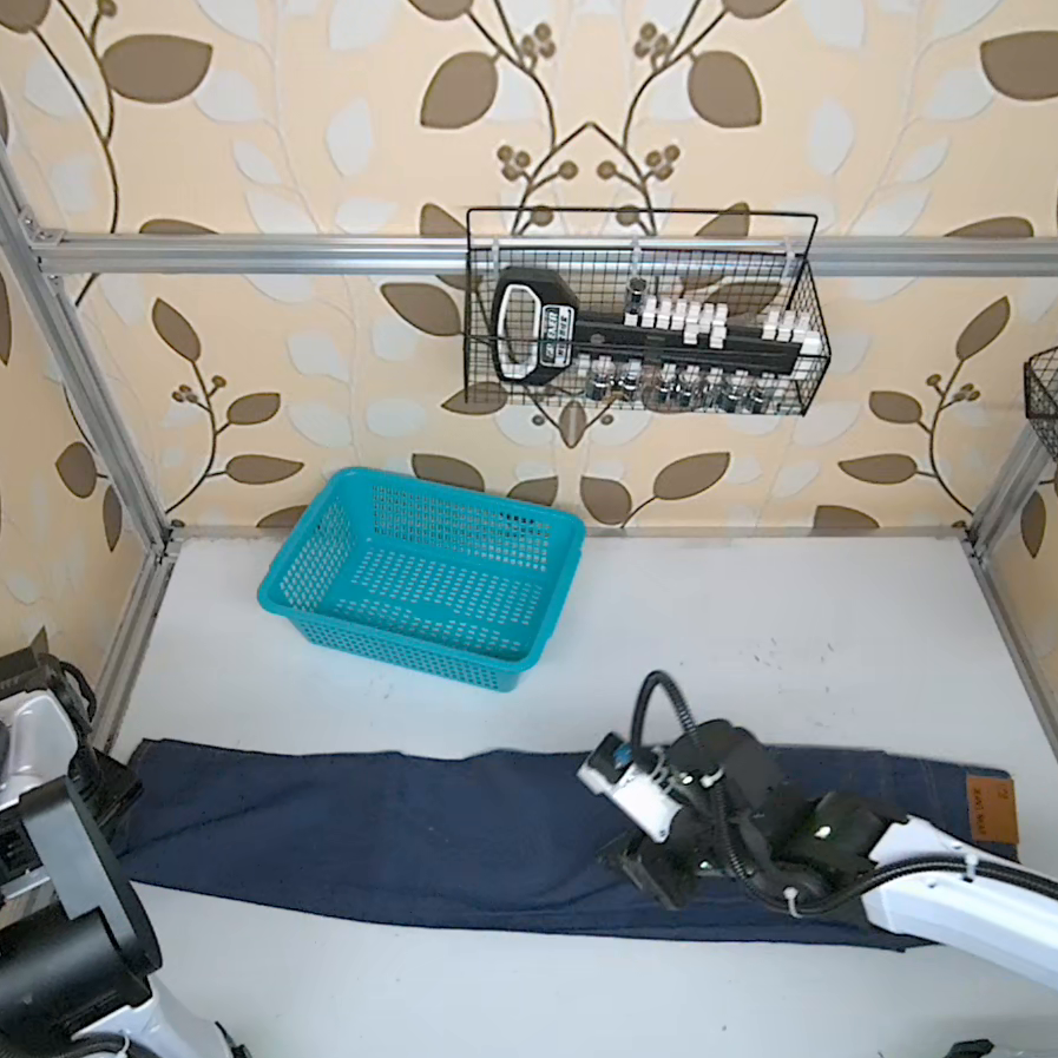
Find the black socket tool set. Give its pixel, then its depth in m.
(644, 353), 0.860 m
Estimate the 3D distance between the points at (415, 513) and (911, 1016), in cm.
80.8
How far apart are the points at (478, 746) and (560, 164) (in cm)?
62.5
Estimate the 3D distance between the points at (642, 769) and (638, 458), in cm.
57.4
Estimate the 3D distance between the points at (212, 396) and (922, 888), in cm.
95.2
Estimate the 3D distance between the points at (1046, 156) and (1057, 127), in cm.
2.5
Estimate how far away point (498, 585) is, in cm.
117.8
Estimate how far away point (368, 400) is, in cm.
110.0
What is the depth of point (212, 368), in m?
1.069
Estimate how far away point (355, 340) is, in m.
1.030
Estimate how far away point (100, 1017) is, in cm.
50.7
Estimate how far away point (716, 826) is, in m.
0.653
